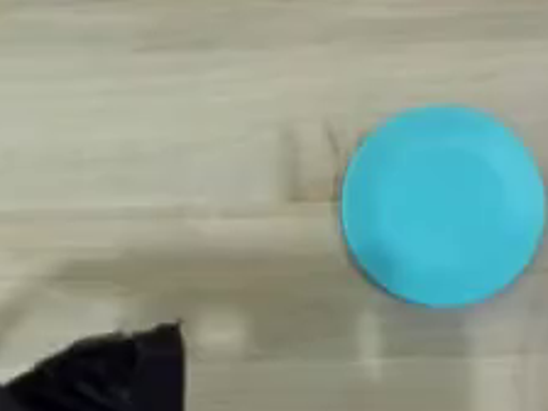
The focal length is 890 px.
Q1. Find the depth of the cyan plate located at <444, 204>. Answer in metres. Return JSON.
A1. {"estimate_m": 0.521}

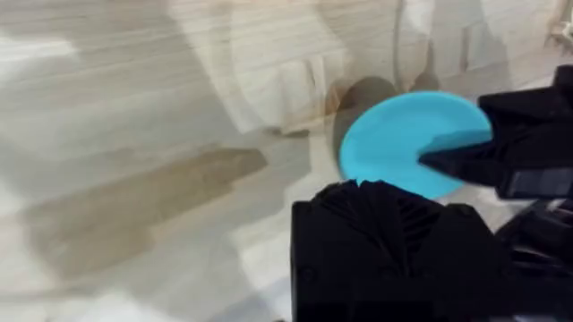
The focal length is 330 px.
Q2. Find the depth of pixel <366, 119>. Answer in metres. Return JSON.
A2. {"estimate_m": 0.248}

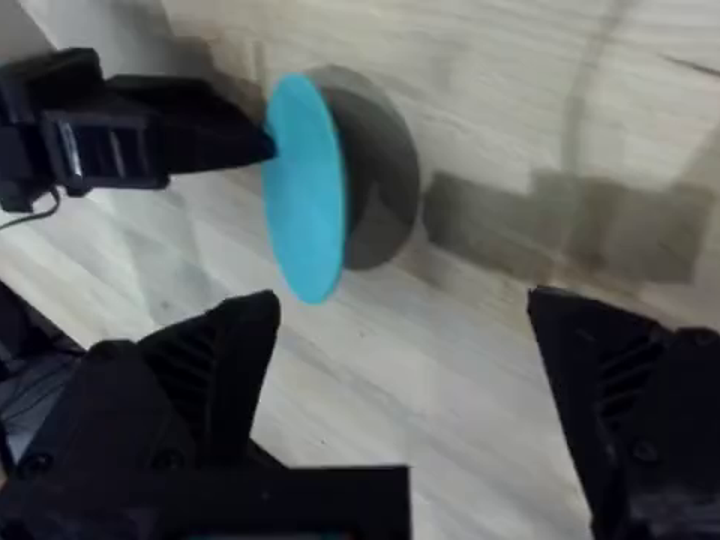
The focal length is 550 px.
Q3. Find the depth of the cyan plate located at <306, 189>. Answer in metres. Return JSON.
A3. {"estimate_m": 0.287}

